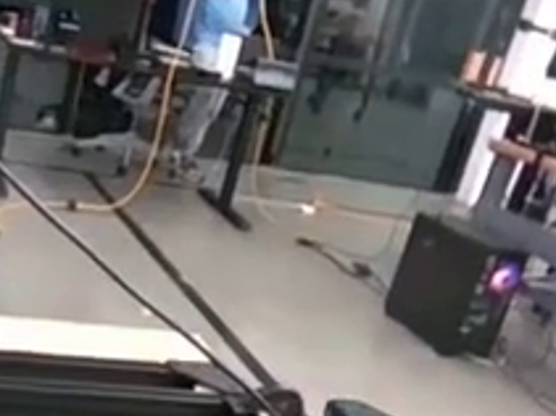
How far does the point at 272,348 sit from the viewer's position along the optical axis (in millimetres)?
3489

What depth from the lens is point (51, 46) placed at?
3.958m

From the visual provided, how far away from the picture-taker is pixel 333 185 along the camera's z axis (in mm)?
5493

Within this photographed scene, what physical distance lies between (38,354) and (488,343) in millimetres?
3483

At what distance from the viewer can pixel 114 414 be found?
0.749 m

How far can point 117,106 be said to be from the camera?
178.27 inches

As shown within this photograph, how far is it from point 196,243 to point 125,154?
2.029ft

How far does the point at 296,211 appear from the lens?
5.437 m

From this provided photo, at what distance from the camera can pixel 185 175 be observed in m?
5.011

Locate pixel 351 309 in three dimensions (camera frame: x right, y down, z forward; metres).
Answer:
(0.331, 0.485, 4.241)

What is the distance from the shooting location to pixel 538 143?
12.322ft

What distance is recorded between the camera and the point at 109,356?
2.684ft

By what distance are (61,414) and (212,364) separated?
0.186m

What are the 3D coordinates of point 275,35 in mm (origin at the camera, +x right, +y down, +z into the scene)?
(-41, -912, 4819)

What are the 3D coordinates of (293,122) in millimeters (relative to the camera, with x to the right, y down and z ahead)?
(65, -499, 5325)

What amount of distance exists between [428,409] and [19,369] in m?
2.785
